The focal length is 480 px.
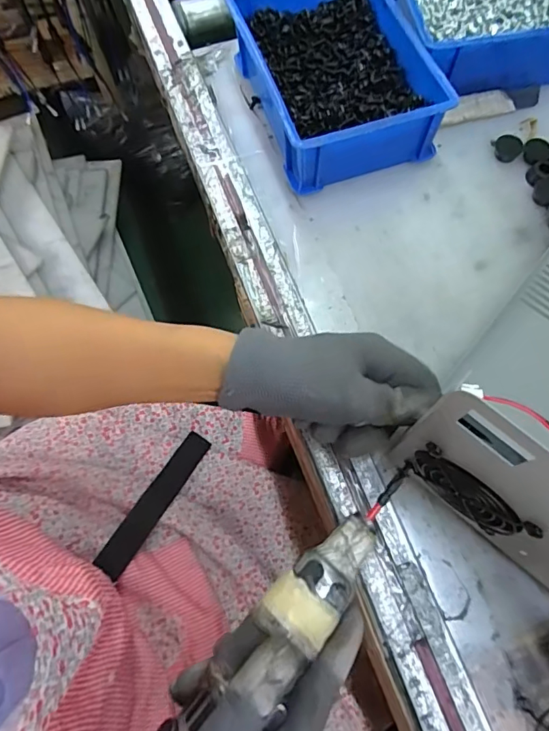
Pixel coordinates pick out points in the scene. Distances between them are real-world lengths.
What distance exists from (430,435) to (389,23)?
0.39 m

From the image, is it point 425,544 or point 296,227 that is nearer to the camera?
point 425,544

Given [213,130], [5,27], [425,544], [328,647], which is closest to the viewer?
[328,647]

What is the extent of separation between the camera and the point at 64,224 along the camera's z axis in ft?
3.30

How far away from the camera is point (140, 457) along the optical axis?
44.3cm

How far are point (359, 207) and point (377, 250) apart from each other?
4.6 centimetres

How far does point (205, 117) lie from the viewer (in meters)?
0.46

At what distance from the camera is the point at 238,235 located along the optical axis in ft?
1.34

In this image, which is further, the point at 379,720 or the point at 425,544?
the point at 379,720

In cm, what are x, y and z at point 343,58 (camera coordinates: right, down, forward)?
(6.5, -28.7, 43.2)

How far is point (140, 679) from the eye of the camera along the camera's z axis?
0.34 meters

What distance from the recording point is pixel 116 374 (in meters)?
0.32

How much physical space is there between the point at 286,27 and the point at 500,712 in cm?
56.5

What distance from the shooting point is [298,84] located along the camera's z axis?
425 millimetres

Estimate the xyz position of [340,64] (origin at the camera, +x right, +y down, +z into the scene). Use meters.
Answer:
(0.062, -0.280, 0.430)

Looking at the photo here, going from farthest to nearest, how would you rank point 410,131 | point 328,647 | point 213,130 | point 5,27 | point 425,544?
point 5,27 > point 213,130 > point 410,131 > point 425,544 > point 328,647

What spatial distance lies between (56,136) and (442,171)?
1110 millimetres

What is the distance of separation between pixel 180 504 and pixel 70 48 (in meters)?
1.06

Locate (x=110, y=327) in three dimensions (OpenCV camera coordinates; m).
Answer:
(-0.104, -0.025, 0.312)

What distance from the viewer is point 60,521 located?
381 millimetres

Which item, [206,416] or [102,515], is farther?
[206,416]

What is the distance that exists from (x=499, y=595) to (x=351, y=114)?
38.1cm

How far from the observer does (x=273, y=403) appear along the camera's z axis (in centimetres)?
29.5
